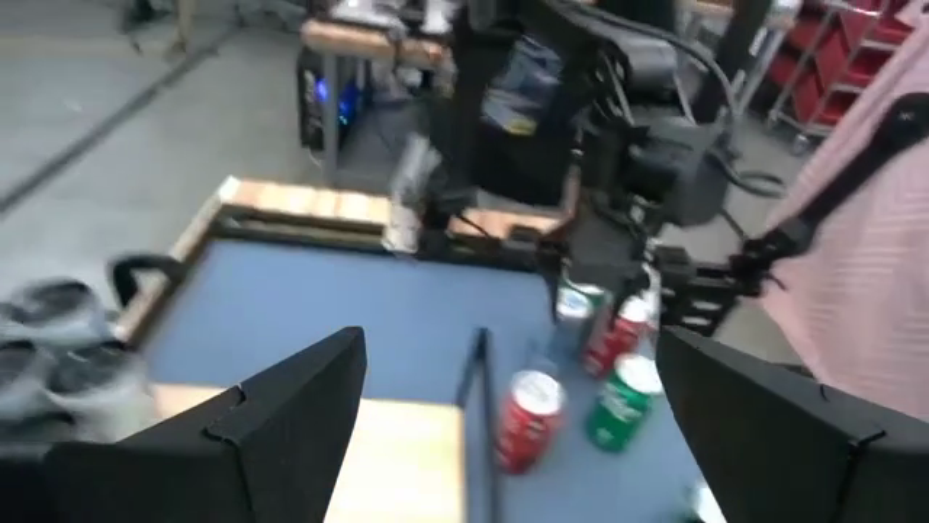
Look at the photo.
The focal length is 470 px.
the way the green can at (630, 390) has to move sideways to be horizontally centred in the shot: left.
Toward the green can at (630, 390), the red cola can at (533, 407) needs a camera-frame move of 11.8cm right, 0.6cm up and 4.6cm forward.
